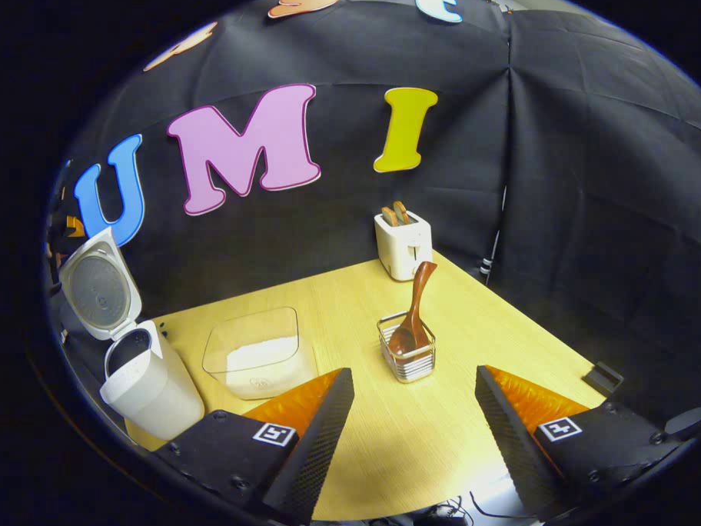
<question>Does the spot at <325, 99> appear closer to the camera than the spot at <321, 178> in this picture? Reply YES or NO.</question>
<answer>YES</answer>
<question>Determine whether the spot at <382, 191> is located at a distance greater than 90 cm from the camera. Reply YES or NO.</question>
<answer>NO</answer>
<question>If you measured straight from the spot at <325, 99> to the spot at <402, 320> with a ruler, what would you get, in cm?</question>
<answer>57.6 cm</answer>
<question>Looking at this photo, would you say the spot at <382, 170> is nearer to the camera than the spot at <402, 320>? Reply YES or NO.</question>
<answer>NO</answer>
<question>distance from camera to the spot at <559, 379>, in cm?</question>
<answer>27.0 cm</answer>
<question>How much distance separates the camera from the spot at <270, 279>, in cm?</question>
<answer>75.9 cm</answer>
